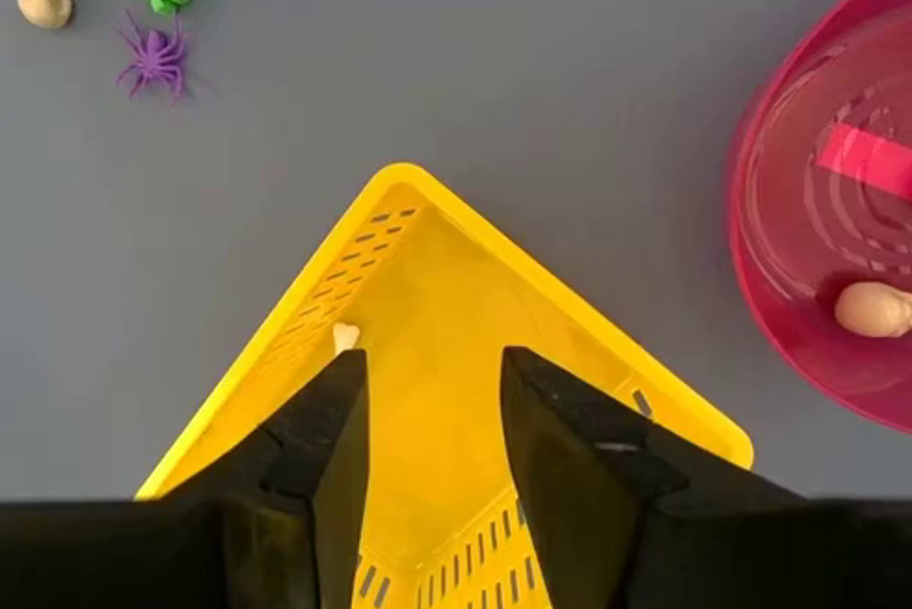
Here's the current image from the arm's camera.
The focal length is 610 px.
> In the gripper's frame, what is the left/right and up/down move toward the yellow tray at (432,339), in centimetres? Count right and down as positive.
(0.9, 3.7)
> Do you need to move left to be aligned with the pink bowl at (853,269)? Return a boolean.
False
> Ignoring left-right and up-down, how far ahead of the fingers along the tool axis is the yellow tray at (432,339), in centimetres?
9.4
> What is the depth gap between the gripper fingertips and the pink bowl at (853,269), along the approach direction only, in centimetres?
6.7
